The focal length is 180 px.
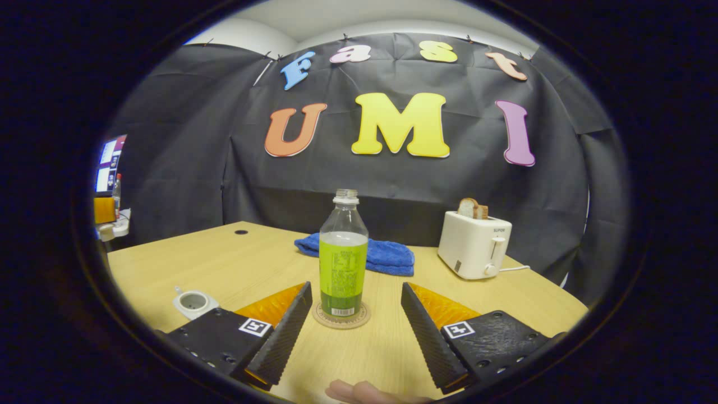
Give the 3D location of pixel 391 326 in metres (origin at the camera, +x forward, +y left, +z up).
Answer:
(0.203, -0.045, -0.196)

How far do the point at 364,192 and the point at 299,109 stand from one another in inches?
23.48

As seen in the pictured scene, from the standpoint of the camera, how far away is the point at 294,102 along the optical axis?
75.5 cm

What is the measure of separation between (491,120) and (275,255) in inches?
34.49

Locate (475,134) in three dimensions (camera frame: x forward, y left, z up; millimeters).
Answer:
(482, -400, 283)

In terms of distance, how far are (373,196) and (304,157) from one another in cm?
35.7

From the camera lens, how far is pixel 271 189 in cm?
76.7

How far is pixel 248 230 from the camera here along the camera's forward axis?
0.665 metres

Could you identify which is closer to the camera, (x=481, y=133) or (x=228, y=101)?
(x=481, y=133)

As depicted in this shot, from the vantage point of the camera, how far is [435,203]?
0.544 meters

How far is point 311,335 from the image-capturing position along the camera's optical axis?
0.172 metres

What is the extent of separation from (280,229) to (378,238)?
0.431 m

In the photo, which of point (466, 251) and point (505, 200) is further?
point (505, 200)

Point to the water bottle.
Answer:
(343, 255)

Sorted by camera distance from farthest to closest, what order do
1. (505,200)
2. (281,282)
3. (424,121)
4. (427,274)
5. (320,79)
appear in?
(320,79), (424,121), (505,200), (427,274), (281,282)

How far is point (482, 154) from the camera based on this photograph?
47.7 cm

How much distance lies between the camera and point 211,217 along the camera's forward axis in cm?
80.2

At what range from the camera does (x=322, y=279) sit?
0.205 m
